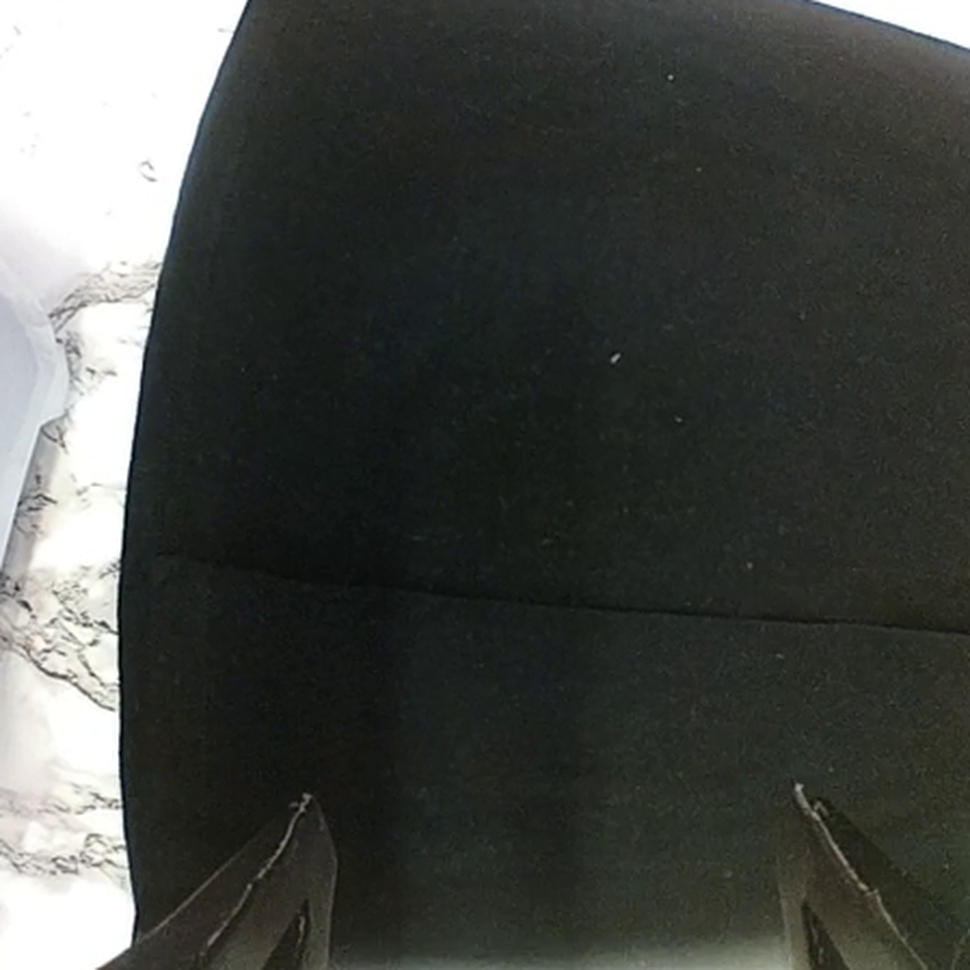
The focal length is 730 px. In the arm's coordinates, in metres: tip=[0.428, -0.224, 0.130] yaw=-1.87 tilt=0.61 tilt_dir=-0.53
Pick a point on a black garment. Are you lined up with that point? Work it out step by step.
Black garment: pixel (681, 385)
Spot straight below the gripper: (497, 709)
Error right in the image ≈ 0.061 m
Error up in the image ≈ 0.100 m
Image right, in the arm's axes = (cos(yaw), sin(yaw)) = (cos(-1.87), sin(-1.87)) = (-0.295, -0.956)
Image up, in the arm's axes = (-sin(yaw), cos(yaw)) = (0.956, -0.295)
Move = error right * image right + error up * image up = 0.061 * (-0.295, -0.956) + 0.100 * (0.956, -0.295) = (0.078, -0.088) m
Target = tip + move = (0.428, -0.224) + (0.078, -0.088) = (0.506, -0.312) m
Length of the move = sqrt(0.078^2 + (-0.088)^2) = 0.118 m
Lined up (within 0.02 m)? 0.118 >= 0.02, so no
